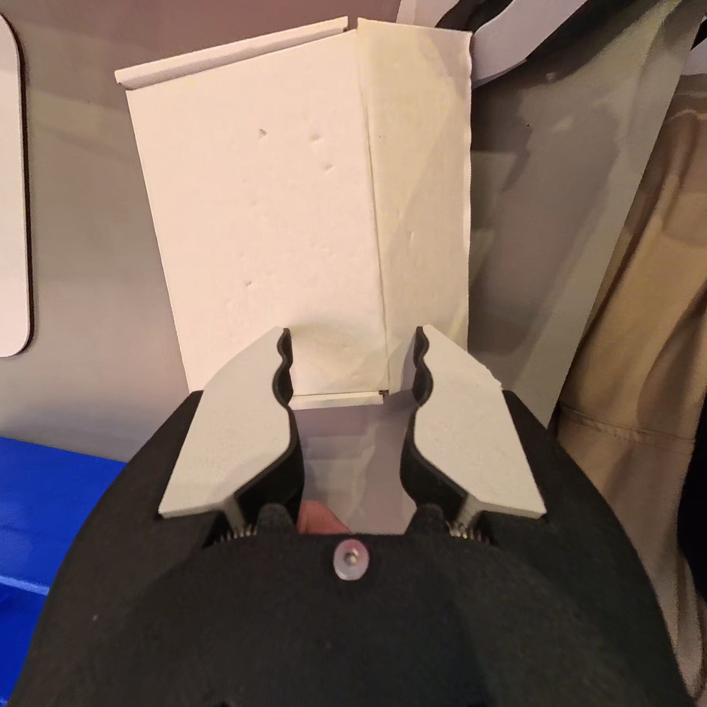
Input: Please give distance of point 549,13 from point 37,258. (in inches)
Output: About 13 inches.
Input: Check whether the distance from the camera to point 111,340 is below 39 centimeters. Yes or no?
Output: Yes.
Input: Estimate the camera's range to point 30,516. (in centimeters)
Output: About 17 centimeters.
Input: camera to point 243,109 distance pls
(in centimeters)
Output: About 12 centimeters.
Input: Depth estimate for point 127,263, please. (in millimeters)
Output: About 203 millimeters.
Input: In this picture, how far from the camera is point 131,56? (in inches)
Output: About 7 inches.
